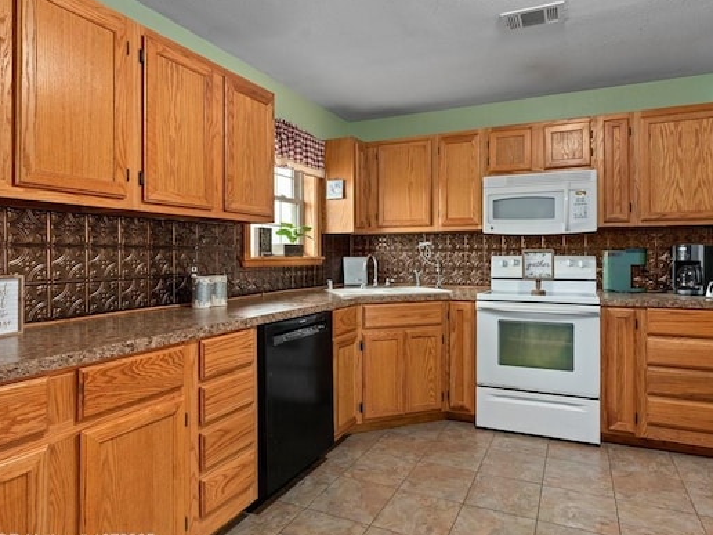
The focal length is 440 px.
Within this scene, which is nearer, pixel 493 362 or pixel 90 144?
pixel 90 144

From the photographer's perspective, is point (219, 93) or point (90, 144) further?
point (219, 93)

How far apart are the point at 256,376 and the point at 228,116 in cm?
132

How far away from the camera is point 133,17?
224cm

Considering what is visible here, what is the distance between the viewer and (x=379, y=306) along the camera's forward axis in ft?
9.77

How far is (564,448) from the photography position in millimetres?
2648

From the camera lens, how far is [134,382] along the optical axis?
1.51 meters

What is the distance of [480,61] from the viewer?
2829 millimetres

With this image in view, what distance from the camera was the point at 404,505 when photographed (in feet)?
6.85

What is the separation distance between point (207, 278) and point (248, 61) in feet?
4.84

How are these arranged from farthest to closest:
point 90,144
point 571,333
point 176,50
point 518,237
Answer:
point 518,237 > point 571,333 > point 176,50 > point 90,144

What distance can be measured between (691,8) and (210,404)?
300cm

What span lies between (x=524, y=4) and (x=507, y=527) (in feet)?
8.06

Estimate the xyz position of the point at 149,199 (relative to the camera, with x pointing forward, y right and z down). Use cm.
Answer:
(193, -87, -29)

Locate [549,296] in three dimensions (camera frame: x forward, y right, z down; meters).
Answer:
(2.88, 1.29, 0.19)

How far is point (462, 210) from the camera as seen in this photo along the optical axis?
344 cm

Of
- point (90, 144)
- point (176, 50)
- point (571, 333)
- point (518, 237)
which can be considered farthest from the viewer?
point (518, 237)

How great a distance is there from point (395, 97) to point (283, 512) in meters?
2.96

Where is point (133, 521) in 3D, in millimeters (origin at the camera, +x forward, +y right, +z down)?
(1512, -729, 835)

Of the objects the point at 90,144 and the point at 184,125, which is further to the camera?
the point at 184,125

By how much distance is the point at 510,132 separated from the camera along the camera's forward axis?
3.26 meters

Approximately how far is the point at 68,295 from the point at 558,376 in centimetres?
270

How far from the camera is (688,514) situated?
6.28 feet
